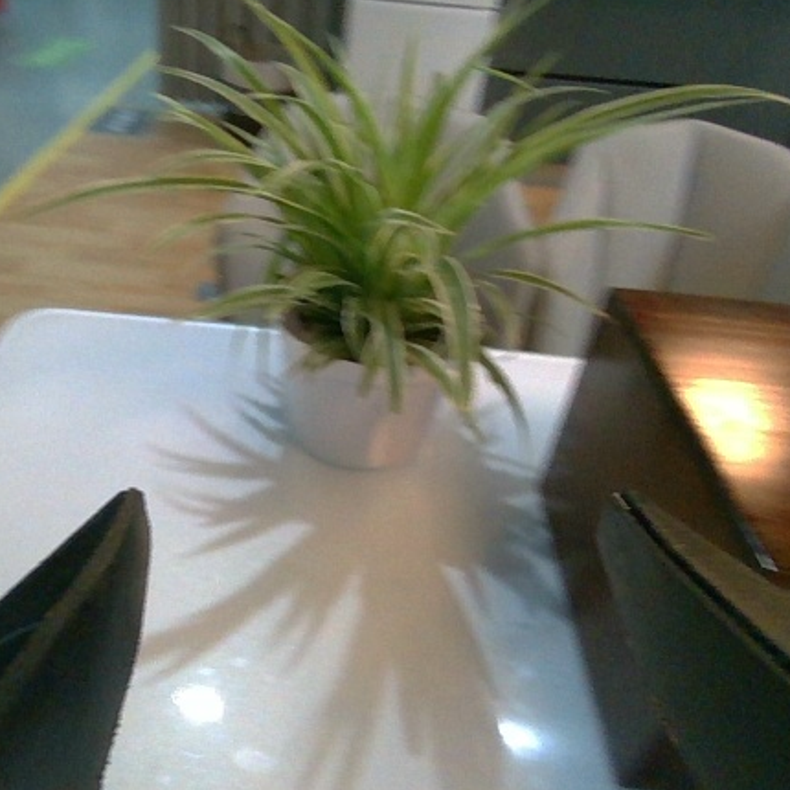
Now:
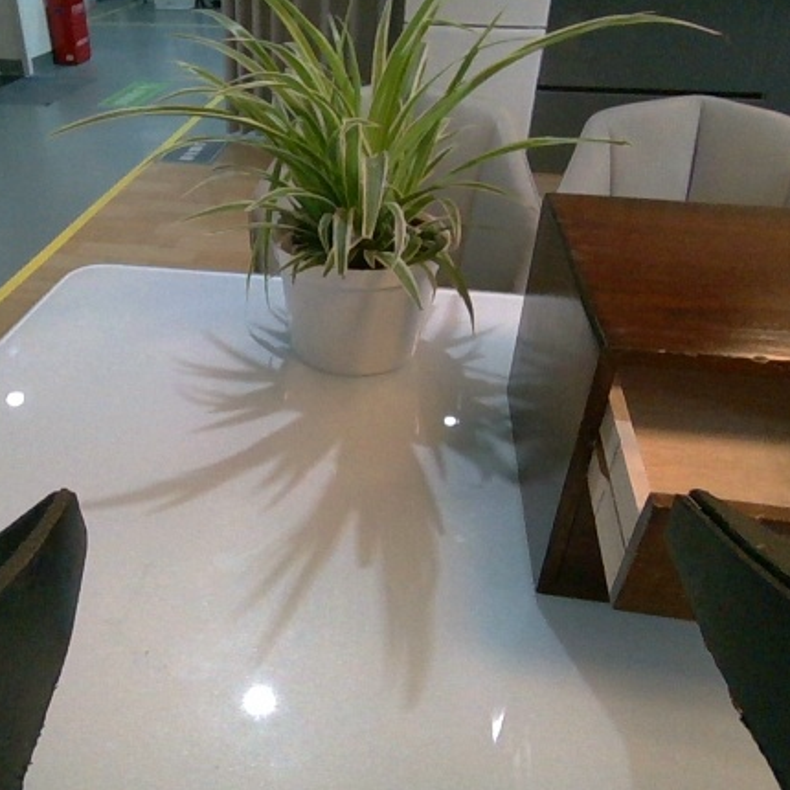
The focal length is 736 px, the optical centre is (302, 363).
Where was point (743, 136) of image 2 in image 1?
[738, 168]
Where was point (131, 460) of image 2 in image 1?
hidden
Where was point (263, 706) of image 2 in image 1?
out of view
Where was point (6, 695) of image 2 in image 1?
on the gripper
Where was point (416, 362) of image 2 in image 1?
[430, 449]
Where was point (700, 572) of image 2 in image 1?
on the gripper
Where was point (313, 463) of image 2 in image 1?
[334, 598]
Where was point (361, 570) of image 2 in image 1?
[412, 760]
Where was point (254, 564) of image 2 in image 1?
[285, 759]
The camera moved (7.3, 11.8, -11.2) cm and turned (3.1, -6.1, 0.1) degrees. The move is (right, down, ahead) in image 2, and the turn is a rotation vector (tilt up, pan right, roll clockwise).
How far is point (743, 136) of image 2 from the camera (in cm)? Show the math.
Same point in image 1: (738, 168)
Lens distortion: small
Corrected for the turn = (738, 168) rotated by (-3.1, 6.1, -0.1) degrees = (844, 197)
Parallax in x = 844 - 743 = 101 px
Pixels from centre = 844 - 302 = 542 px
Depth = (focal length * move right - pixels from centre * move ahead) / parallax = (736 * 7.3 - 542 * (-11.2)) / 101 = (5372.8 - (-6070.4)) / 101 = 11443.2 / 101 = 113.3 cm
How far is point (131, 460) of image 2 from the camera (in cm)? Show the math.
Same point in image 1: hidden, so can't triangulate
Depth by eye ≈ 65.4 cm
